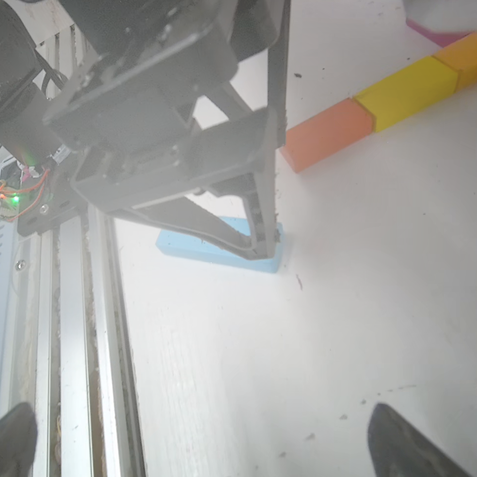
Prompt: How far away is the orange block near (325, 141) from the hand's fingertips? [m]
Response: I'd put it at 0.205m.

